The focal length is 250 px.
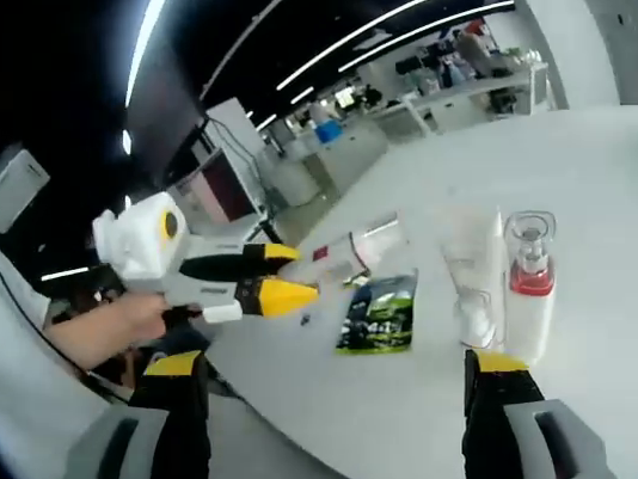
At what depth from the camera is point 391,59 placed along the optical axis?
429.5cm

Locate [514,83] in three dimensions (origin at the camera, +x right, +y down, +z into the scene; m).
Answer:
(1.704, -1.424, 1.414)

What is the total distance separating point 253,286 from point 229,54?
4001 mm

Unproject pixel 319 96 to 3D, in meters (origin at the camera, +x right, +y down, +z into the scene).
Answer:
(-0.028, -3.266, 5.115)

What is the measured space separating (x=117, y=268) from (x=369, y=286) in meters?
0.384

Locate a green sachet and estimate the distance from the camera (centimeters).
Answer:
[379,313], 37.1 centimeters

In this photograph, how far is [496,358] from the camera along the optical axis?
0.074 m

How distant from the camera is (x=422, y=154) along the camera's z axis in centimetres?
88.6

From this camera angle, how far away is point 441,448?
160 mm

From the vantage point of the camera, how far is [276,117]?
5.252 m

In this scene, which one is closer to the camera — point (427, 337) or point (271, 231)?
point (427, 337)

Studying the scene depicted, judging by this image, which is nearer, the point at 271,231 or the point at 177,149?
the point at 177,149

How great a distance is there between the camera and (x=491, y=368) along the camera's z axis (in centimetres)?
6.9

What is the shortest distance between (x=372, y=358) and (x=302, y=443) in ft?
0.495

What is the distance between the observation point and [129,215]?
6.55 inches

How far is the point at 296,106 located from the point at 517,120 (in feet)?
17.540

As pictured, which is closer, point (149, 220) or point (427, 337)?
point (149, 220)

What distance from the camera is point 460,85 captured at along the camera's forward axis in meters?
2.421
